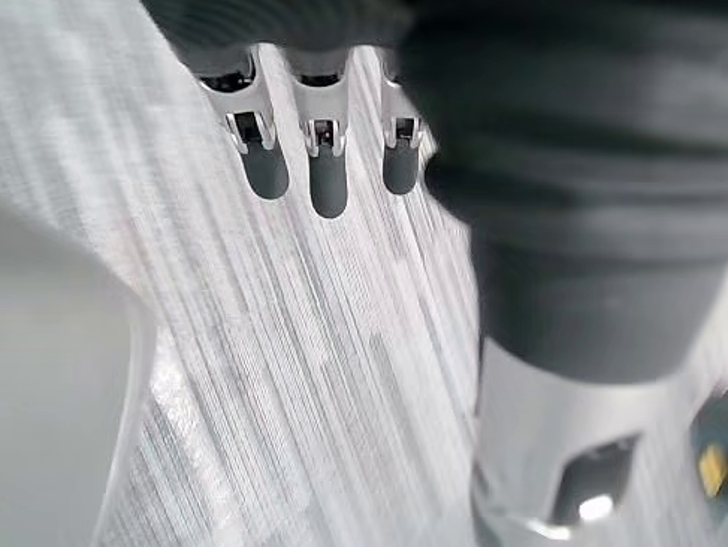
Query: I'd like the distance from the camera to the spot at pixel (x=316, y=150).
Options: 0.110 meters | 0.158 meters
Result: 0.158 meters
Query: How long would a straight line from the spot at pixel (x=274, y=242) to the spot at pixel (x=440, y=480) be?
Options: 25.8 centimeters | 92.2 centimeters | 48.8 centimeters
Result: 48.8 centimeters
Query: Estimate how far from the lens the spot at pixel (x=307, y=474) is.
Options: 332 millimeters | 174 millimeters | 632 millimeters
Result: 632 millimeters
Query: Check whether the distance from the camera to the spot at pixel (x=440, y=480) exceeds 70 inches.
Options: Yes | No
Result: No
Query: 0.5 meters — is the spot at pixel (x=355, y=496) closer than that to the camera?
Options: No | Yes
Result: No
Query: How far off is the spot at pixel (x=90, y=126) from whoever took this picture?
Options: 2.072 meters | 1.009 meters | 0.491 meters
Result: 0.491 meters
